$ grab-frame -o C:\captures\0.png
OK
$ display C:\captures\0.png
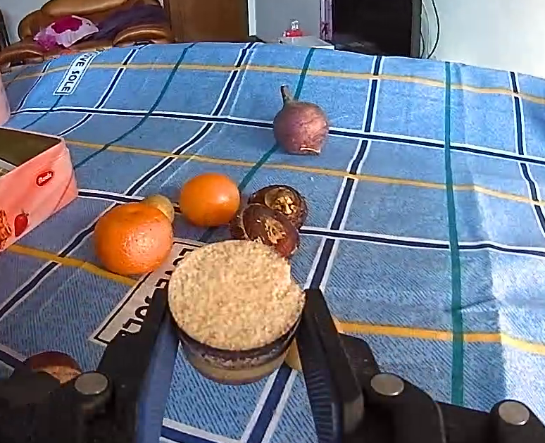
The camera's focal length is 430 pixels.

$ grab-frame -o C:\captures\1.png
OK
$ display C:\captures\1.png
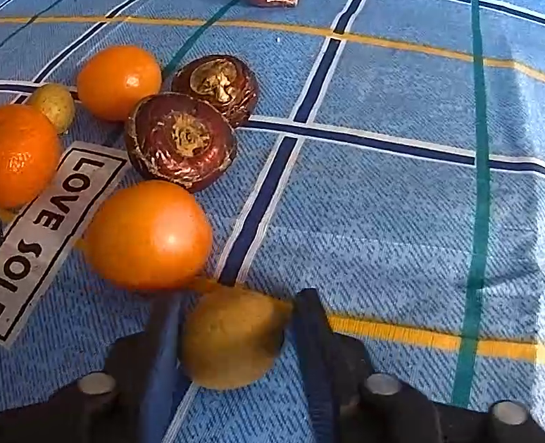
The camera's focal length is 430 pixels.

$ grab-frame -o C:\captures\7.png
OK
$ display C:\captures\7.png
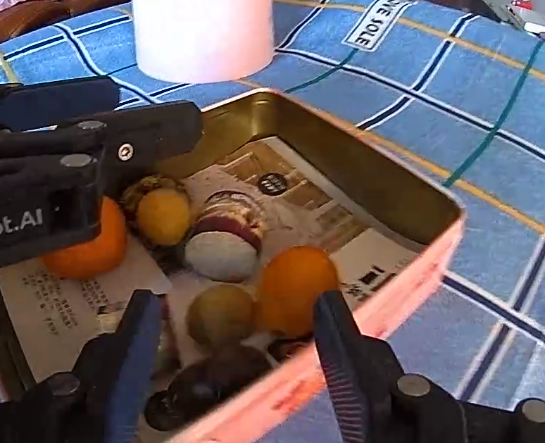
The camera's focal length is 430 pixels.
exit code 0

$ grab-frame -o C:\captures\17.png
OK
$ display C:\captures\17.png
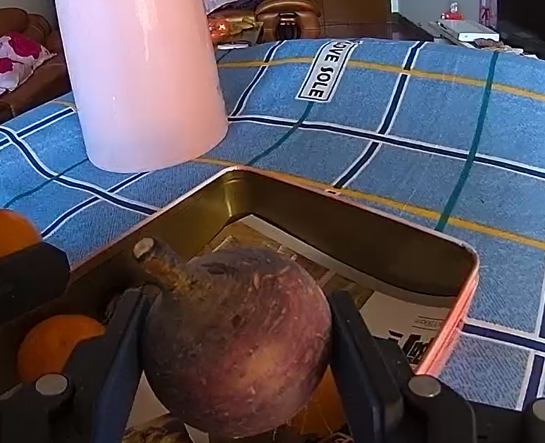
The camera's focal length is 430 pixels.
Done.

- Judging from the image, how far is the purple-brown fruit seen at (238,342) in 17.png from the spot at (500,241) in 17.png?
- 20.9cm
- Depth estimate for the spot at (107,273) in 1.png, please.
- 11.9cm
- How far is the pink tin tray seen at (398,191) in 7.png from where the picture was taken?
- 21.6cm
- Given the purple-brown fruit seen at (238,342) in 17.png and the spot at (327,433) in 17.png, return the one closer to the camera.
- the purple-brown fruit seen at (238,342) in 17.png
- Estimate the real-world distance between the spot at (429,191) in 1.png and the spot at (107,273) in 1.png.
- 11.3cm
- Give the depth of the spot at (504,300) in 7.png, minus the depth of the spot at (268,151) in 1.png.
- 2.9cm
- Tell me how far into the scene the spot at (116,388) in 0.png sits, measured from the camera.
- 7.8cm
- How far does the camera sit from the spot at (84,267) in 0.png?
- 24.3cm
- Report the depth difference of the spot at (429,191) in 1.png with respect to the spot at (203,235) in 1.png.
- 2.2cm
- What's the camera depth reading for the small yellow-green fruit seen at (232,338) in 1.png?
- 10.5cm
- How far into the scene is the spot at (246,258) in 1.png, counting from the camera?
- 14.2cm
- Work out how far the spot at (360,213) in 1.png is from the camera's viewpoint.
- 14.9cm
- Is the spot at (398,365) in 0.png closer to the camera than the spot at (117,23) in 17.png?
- yes
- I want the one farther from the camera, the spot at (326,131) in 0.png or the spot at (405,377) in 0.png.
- the spot at (326,131) in 0.png
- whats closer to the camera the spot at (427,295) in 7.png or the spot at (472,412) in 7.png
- the spot at (472,412) in 7.png
